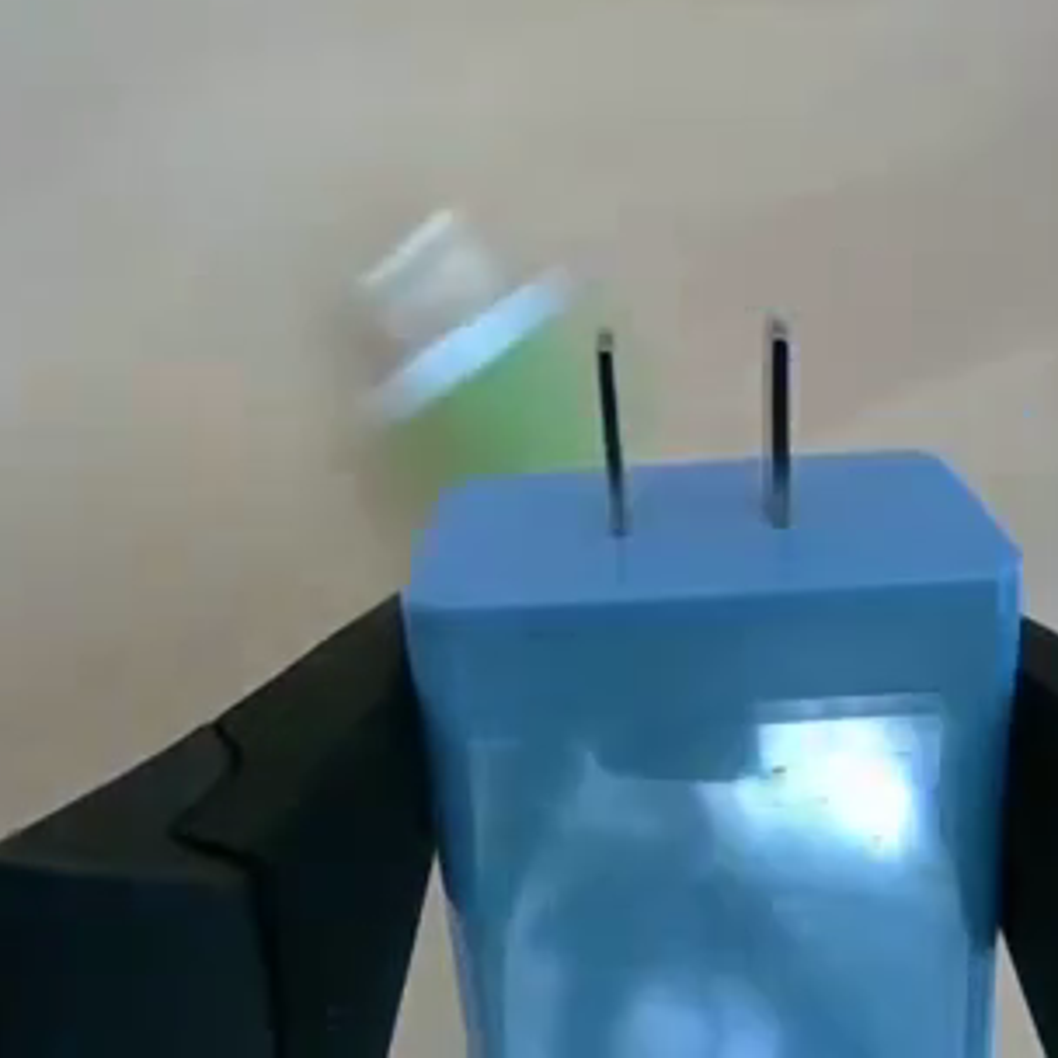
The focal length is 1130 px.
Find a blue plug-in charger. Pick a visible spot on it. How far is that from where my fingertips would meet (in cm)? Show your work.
Where the fingertips would meet: at (693, 640), depth ≈ 11.0 cm
Blue plug-in charger: at (711, 645), depth ≈ 7.9 cm
Ahead = object depth - fingertip depth = 7.9 - 11.0 = -3.1 cm
Right of the fingertips ≈ -0.2 cm
Down from the fingertips ≈ -0.5 cm
Distance = sqrt(ahead^2 + right^2 + down^2) = sqrt((-3.1)^2 + (-0.2)^2 + (-0.5)^2) = 3.1 cm
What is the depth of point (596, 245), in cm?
22.2
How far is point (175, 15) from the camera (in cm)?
19.0
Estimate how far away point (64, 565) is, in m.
0.176
